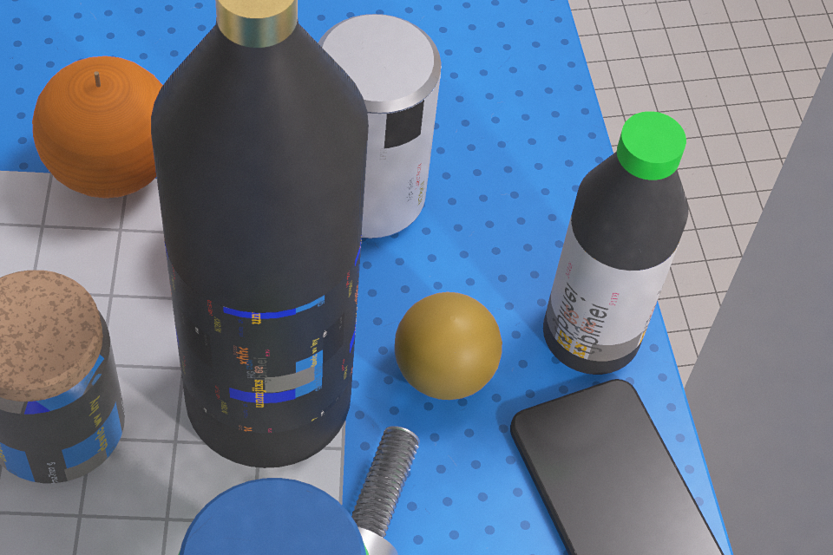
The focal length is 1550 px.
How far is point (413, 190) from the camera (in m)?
0.856
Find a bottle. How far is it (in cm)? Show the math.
Location: (619, 248)
Opposite edges: (567, 228), (673, 257)
Size in pixels = sqrt((673 - 567)^2 + (257 - 228)^2) = 110 px
True size ≈ 5.4 cm
Distance from the camera = focal length * true size / size in pixels = 1550 * 5.4 / 110 = 76.1 cm
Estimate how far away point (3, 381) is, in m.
0.706
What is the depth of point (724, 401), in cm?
159.5
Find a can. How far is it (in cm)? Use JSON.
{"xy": [394, 110], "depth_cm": 78.4}
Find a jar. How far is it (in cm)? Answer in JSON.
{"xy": [55, 379], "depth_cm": 70.9}
